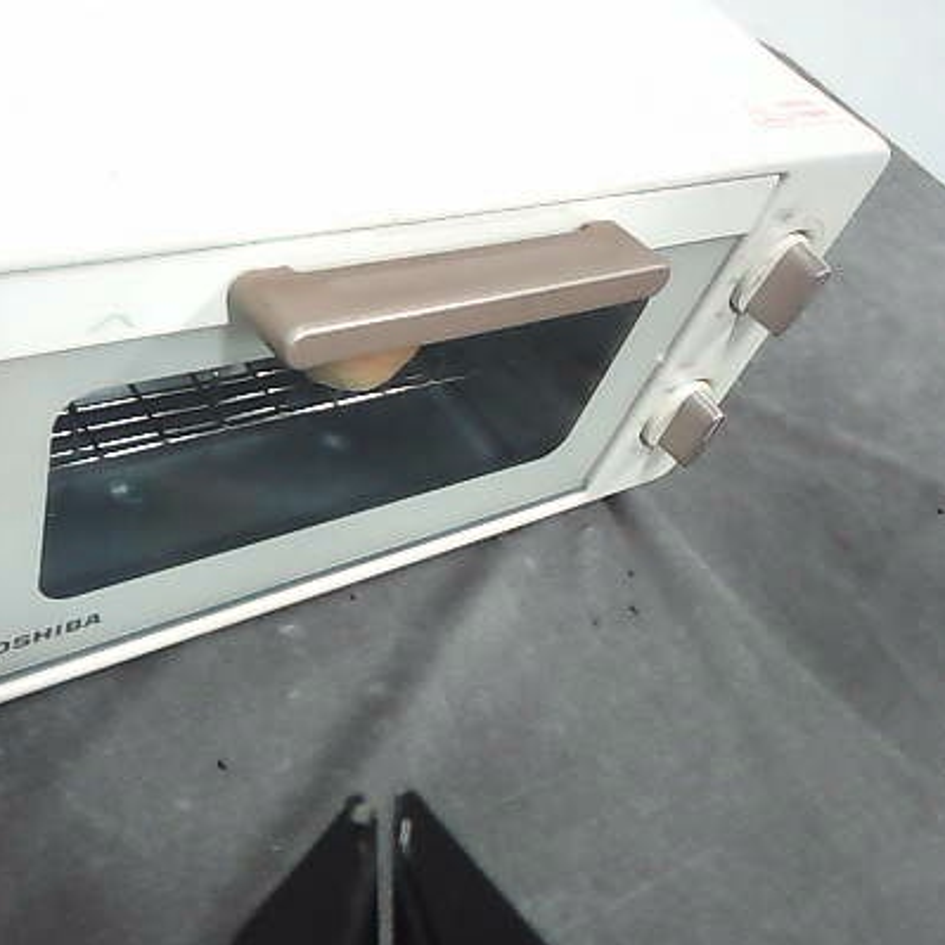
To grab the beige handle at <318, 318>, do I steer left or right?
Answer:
left
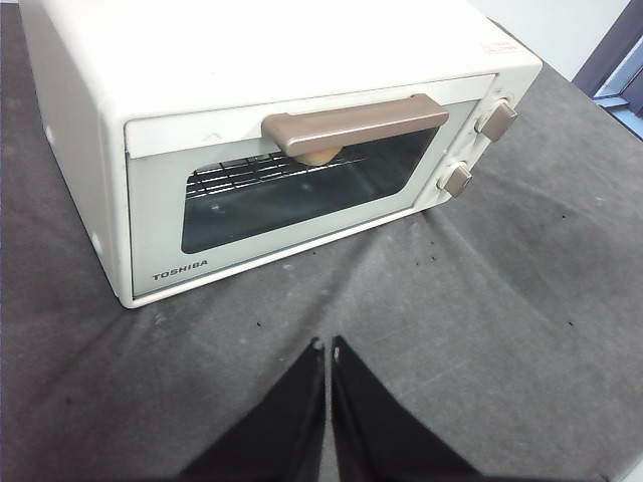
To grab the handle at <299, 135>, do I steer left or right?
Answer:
left
